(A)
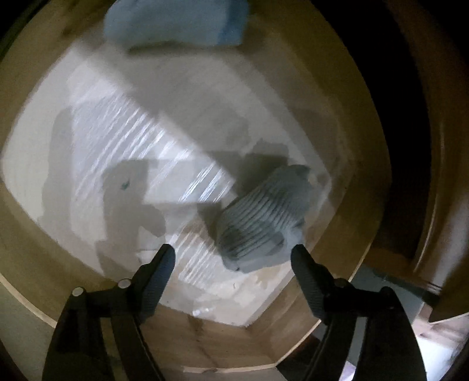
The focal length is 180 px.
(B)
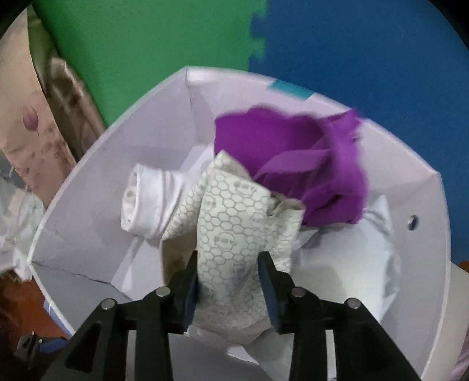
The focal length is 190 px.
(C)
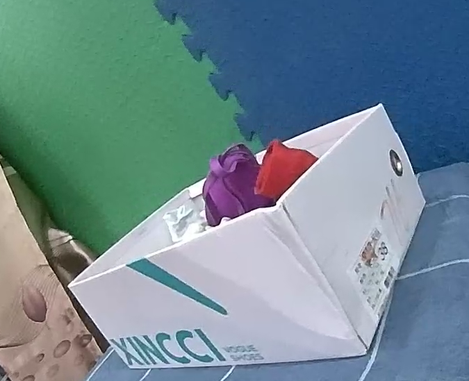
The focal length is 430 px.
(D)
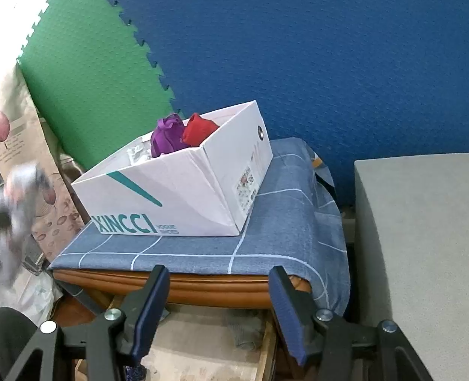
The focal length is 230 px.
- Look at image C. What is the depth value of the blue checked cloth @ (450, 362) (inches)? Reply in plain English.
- I'd estimate 7.6 inches.
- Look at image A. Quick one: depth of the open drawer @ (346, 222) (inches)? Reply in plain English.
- Its depth is about 8.8 inches.
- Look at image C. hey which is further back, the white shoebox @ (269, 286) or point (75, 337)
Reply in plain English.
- Point (75, 337) is farther.
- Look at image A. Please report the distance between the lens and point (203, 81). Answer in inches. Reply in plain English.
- Approximately 5.4 inches.
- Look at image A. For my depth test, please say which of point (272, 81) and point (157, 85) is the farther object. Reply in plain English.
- I'd go with point (272, 81).
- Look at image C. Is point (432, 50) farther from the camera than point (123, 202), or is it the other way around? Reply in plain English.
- The farther one is point (123, 202).
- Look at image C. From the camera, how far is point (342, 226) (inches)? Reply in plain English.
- That's 10.6 inches.
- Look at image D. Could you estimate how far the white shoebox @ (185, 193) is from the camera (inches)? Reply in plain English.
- 9.8 inches or so.
